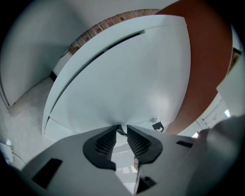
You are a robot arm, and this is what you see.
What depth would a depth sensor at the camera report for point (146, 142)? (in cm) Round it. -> 6 centimeters
